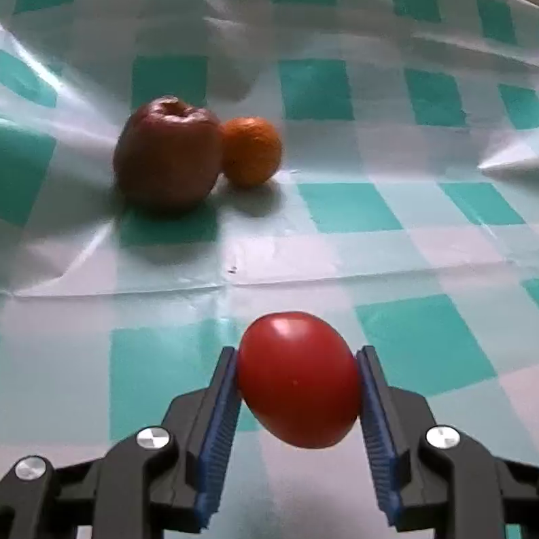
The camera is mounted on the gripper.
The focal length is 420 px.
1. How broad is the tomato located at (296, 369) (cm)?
It measures about 3.3 cm.
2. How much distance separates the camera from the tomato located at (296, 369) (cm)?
10.3 cm.
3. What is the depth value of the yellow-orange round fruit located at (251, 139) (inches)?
That's 9.8 in.
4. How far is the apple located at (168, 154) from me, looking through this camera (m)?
I'd estimate 0.211 m.
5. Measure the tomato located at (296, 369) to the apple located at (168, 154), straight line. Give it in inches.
I get 6.0 in.
